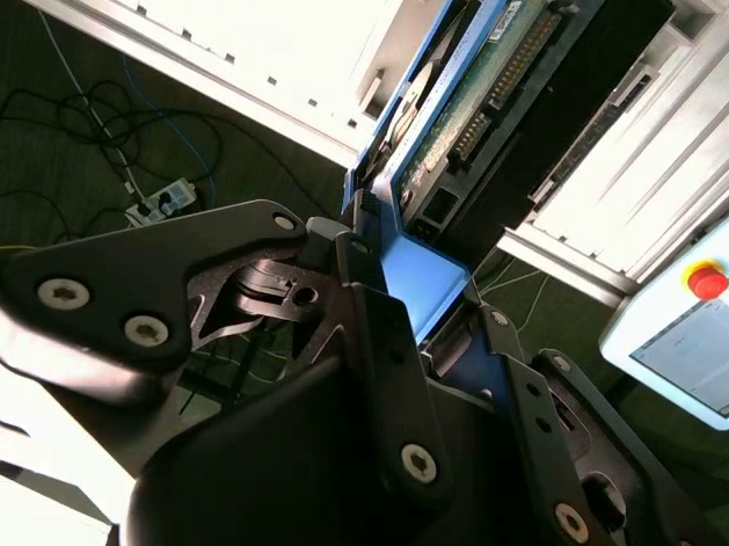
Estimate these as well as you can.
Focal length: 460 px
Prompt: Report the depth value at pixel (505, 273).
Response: Somewhere near 1436 millimetres.

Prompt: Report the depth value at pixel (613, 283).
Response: Somewhere near 482 millimetres.

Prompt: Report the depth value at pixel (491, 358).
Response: Somewhere near 108 millimetres.

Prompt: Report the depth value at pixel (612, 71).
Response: Somewhere near 108 millimetres.

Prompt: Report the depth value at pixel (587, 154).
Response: Somewhere near 381 millimetres.

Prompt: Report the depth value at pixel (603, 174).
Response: Somewhere near 424 millimetres.

